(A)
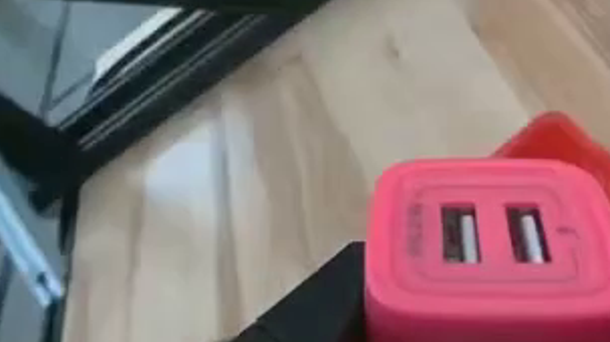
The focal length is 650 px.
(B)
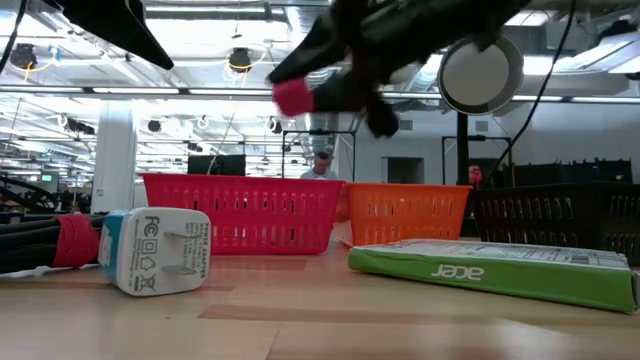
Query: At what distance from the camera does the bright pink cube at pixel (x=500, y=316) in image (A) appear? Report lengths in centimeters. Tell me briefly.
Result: I'd say 7.2 cm.
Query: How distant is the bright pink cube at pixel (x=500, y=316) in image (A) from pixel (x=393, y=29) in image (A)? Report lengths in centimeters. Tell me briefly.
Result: About 35.2 cm.
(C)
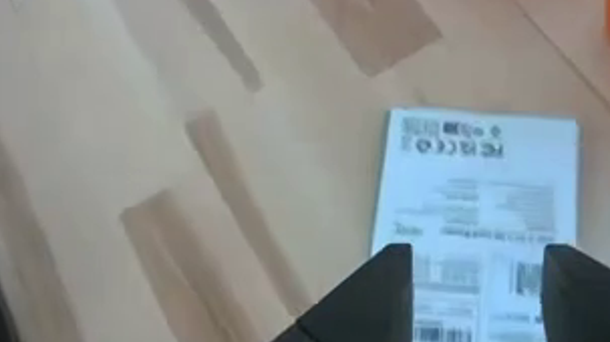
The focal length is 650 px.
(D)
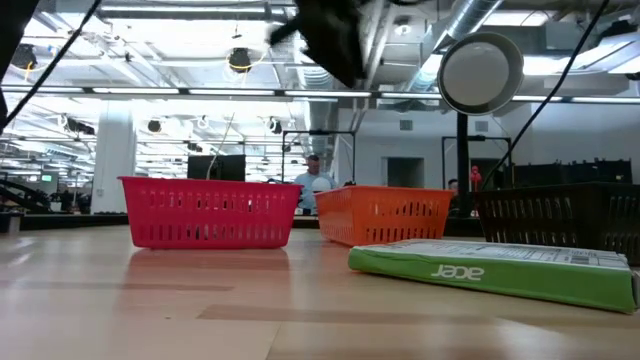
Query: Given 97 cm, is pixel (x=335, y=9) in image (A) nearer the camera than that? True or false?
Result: True.
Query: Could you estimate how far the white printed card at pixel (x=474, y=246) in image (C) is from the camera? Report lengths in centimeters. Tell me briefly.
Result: 25.4 cm, roughly.
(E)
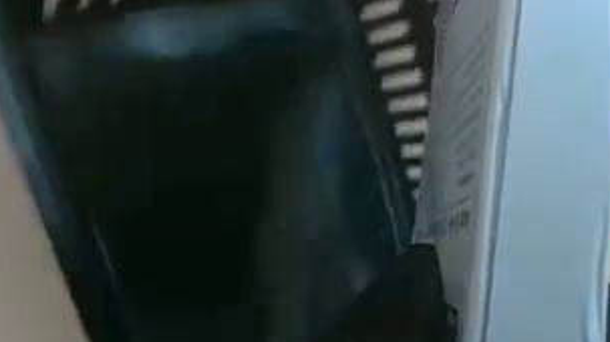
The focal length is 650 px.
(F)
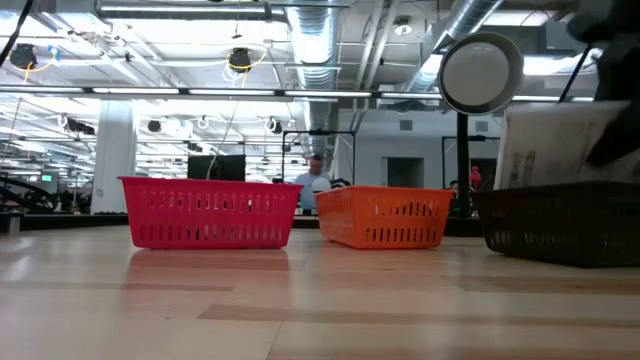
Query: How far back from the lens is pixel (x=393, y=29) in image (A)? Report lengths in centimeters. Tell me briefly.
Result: Close to 40.7 cm.
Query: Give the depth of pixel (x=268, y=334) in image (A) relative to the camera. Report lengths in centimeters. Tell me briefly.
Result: Its depth is about 7.3 cm.
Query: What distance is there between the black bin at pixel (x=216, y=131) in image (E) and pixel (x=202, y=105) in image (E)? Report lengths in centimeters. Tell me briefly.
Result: Estimated: 0.7 cm.
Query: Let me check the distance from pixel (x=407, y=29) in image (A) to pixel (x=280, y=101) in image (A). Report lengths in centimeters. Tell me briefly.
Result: Around 9.9 cm.
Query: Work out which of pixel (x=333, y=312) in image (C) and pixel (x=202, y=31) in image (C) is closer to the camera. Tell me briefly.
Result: That would be pixel (x=333, y=312) in image (C).
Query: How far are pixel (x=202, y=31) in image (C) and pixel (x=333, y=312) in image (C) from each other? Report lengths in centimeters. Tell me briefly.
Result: That's roughly 28.4 cm.
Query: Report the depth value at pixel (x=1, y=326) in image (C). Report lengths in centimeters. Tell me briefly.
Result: 27.2 cm or so.
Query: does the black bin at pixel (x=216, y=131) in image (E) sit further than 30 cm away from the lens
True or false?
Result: False.
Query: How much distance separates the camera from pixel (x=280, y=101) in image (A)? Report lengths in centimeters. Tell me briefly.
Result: It's roughly 44.1 cm from the lens.
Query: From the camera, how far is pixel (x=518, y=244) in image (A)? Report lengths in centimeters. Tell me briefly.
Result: Roughly 8.0 cm.
